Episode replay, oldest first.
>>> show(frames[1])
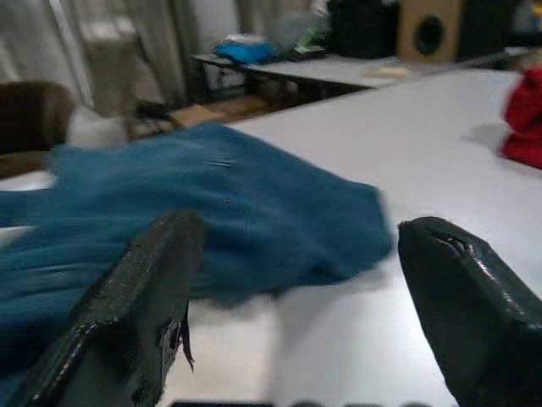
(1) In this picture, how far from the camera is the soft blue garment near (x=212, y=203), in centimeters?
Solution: The camera is 18.0 centimeters from the soft blue garment near (x=212, y=203).
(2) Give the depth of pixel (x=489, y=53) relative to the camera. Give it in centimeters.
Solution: About 100.4 centimeters from the camera.
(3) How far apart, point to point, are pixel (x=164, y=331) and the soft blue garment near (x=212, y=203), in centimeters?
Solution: I get 10.9 centimeters.
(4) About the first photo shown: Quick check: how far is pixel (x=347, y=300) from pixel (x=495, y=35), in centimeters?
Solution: Around 110.0 centimeters, point to point.
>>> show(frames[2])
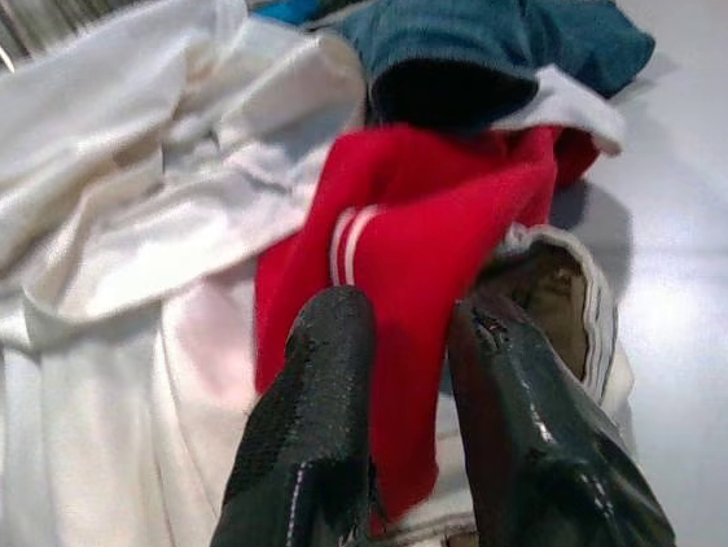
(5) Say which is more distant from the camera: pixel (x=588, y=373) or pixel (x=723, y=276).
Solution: Pixel (x=723, y=276) is deeper.
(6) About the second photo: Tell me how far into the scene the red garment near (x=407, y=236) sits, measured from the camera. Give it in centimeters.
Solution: Looks like 12.2 centimeters.
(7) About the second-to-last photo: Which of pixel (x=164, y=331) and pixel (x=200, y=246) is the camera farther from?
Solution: Looks like pixel (x=200, y=246).
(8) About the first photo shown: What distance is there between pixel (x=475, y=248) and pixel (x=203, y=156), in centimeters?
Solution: Somewhere around 17.2 centimeters.
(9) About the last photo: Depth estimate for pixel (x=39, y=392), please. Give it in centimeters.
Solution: It's 20.0 centimeters away.
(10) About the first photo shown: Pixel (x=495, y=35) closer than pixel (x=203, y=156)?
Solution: no
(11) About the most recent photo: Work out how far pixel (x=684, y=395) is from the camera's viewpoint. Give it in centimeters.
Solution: Approximately 15.6 centimeters.
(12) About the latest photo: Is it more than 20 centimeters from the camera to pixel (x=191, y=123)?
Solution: yes
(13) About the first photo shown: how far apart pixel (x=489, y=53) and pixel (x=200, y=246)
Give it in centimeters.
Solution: I'd say 121.0 centimeters.
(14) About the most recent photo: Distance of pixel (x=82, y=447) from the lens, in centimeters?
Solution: I'd estimate 16.5 centimeters.
